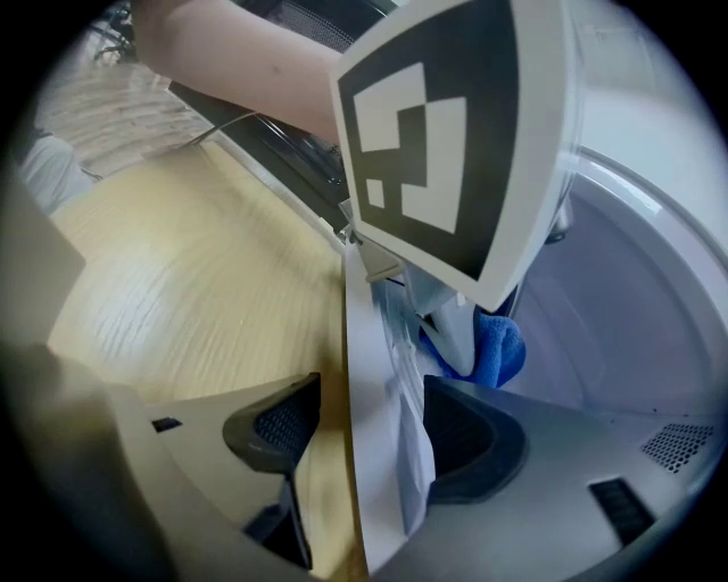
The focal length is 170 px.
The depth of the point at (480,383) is 12.1 cm.
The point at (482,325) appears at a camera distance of 11.6 cm.
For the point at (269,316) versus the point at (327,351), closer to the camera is the point at (269,316).
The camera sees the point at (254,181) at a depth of 16.7 cm.
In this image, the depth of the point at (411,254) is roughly 6.5 cm.
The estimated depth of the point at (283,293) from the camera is 13.1 cm.
